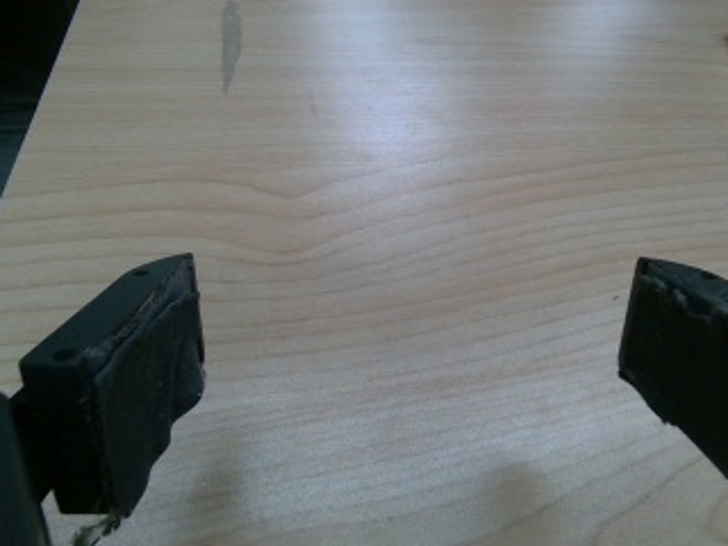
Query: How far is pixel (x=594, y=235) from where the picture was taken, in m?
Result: 0.165 meters
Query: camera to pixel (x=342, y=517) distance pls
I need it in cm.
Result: 10.5 centimeters
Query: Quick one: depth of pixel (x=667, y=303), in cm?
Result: 8.3 centimeters
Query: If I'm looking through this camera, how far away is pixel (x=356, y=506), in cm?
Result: 10.7 centimeters
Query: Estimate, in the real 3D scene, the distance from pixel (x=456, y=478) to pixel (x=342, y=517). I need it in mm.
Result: 27 millimeters
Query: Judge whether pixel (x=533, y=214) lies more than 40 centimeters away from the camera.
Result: No
